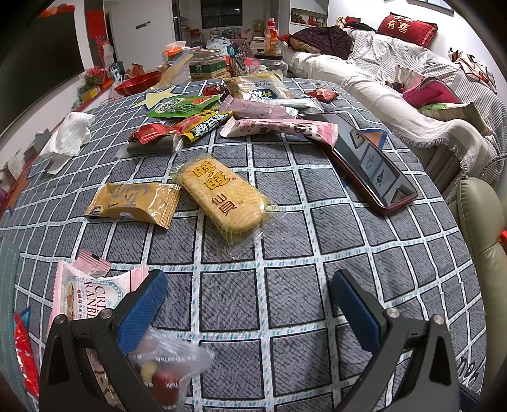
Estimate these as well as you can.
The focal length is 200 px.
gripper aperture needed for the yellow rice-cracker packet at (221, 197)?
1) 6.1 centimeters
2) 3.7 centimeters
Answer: 2
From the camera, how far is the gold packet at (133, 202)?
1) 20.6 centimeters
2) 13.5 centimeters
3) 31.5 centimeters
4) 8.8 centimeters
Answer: 2
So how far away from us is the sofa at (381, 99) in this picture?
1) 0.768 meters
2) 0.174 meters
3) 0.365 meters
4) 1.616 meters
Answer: 1
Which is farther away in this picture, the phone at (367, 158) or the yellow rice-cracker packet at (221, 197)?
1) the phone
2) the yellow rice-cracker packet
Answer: 1
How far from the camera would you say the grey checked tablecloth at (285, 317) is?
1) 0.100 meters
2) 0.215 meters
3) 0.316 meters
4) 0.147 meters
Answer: 1
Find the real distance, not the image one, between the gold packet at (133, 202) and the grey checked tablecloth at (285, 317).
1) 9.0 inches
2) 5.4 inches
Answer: 2
